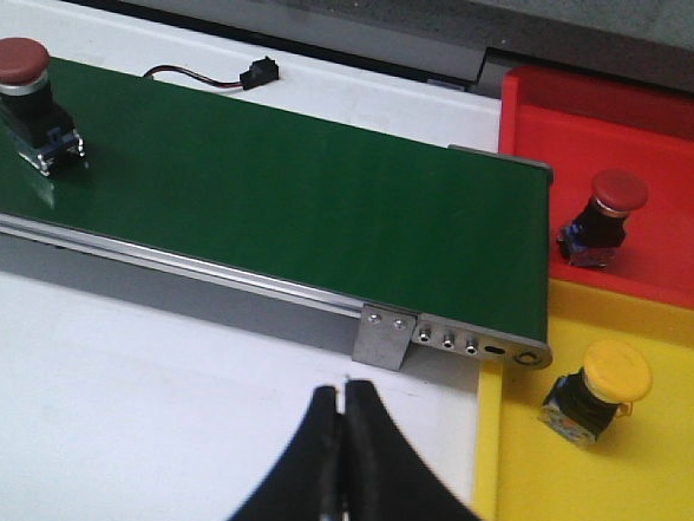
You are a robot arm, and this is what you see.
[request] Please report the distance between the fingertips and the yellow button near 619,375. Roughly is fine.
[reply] 10 in
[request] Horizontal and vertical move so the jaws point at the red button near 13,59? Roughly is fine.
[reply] 7 in left / 3 in up
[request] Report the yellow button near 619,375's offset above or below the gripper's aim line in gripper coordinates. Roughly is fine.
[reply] 4 in down
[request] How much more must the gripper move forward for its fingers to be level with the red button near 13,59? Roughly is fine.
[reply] 10 in
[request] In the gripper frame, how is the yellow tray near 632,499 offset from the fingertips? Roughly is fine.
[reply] 7 in right / 7 in down / 7 in forward
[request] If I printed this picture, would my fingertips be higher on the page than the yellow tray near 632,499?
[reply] yes
